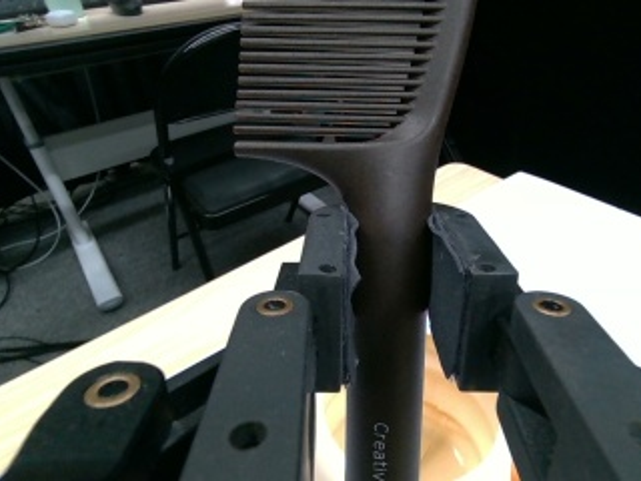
**Question:** Need depth of the holder at (x=455, y=429) from the camera.
**Answer:** Around 26 centimetres.

**Question:** Find the depth of the point at (x=269, y=195).
**Answer:** Around 99 centimetres.

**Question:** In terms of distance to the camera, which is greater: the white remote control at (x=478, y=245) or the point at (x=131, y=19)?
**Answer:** The camera can't see the white remote control from here.

